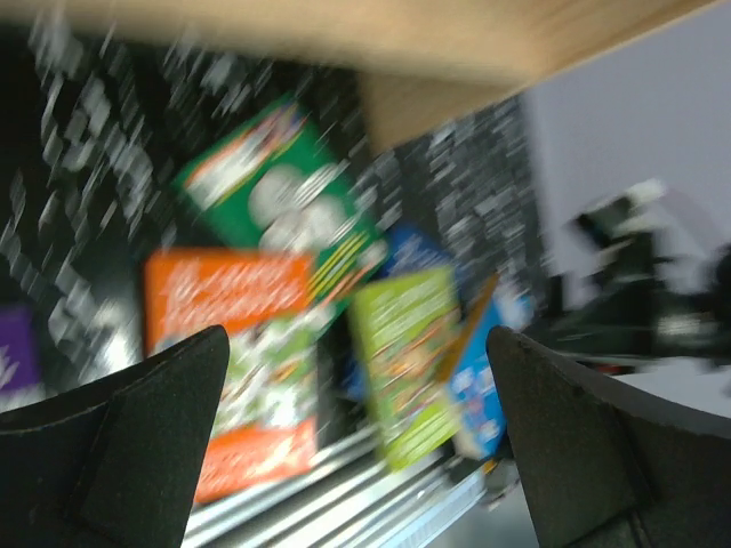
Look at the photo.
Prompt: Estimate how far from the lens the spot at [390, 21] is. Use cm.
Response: 24.4

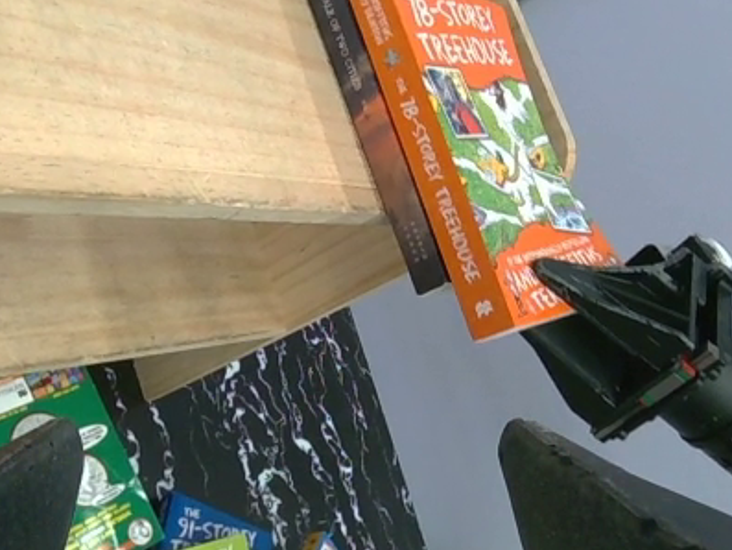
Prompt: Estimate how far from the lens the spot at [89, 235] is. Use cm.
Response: 48.2

